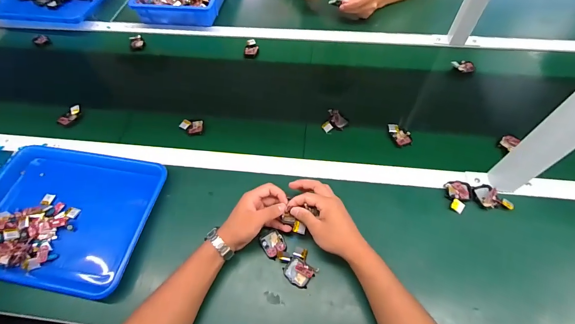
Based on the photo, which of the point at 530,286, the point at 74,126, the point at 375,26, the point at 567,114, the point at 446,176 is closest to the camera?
the point at 567,114

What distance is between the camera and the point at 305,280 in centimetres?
47.1

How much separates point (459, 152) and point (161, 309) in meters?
0.679

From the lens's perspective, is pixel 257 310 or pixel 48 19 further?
pixel 48 19

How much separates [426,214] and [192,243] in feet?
1.423

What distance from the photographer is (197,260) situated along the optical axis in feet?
1.456

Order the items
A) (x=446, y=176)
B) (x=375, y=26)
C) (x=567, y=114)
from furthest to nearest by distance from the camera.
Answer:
(x=375, y=26)
(x=446, y=176)
(x=567, y=114)

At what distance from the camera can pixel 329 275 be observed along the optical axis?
0.477m

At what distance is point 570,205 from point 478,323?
28.3 centimetres

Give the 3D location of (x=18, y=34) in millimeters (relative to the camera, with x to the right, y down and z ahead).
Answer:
(-975, -461, 1055)

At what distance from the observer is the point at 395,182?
0.571 m

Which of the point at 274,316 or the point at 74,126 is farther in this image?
the point at 74,126

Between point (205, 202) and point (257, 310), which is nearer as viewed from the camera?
point (257, 310)

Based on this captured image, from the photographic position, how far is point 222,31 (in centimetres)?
78.9

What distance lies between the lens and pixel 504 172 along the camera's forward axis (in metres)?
0.517

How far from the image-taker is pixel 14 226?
1.701ft

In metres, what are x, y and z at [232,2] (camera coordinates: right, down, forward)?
(-0.178, -0.516, 0.943)

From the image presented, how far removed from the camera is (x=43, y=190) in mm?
576

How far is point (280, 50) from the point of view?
31.33 inches

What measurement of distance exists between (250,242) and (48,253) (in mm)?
350

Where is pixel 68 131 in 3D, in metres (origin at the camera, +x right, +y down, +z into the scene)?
(-0.504, -0.071, 0.669)

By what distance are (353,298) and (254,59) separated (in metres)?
0.620

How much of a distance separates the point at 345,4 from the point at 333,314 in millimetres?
743
